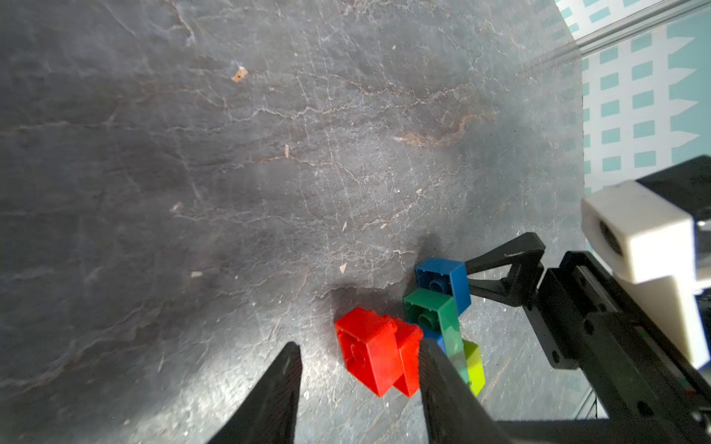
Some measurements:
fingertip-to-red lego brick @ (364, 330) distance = 4 cm
